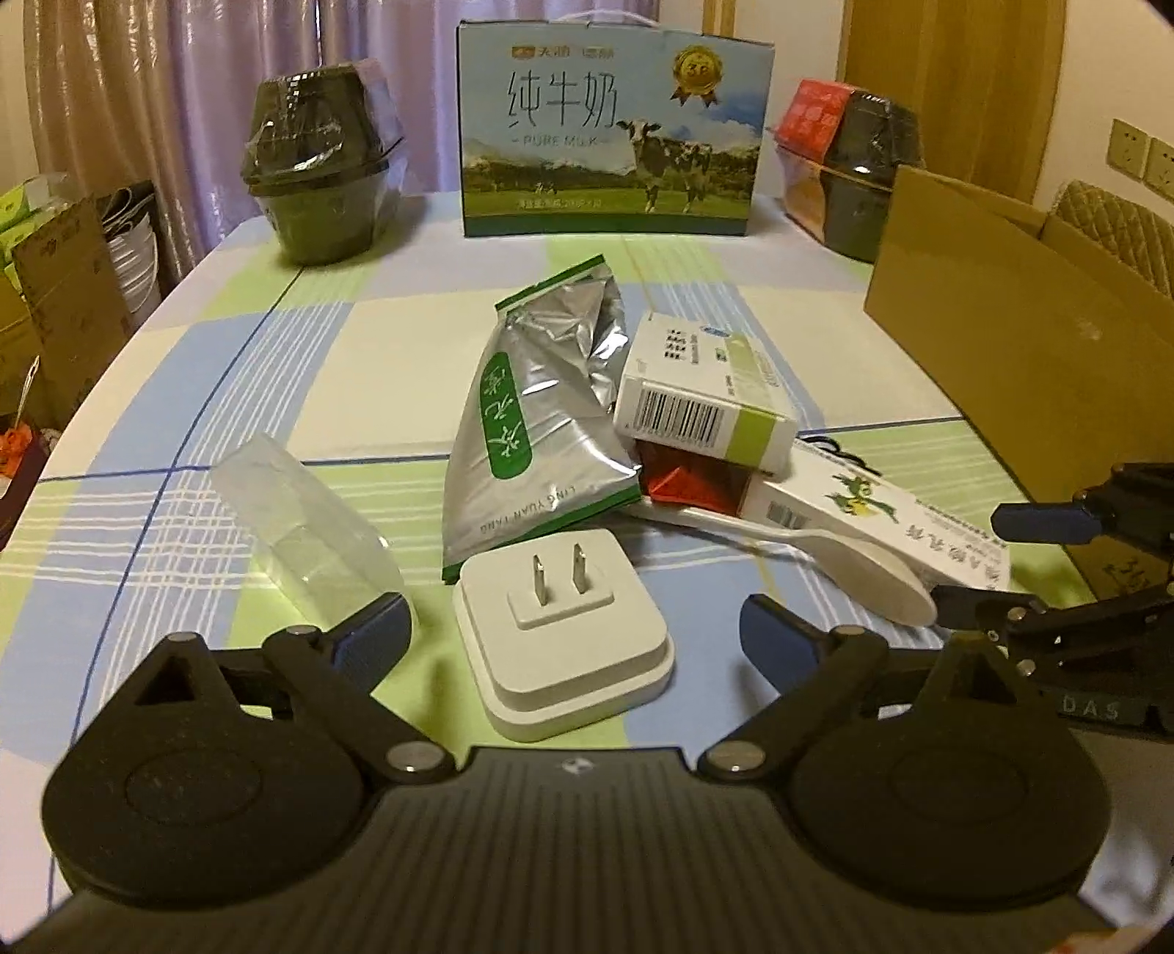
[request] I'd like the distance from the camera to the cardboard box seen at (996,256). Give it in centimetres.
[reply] 24.1 cm
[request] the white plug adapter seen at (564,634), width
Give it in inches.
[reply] 2.4 in
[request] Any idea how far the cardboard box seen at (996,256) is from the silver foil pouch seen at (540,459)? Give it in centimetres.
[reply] 29.7 cm
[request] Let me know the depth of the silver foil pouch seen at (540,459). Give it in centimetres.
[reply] 21.1 cm
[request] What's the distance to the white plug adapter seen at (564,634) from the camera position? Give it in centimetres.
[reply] 16.1 cm
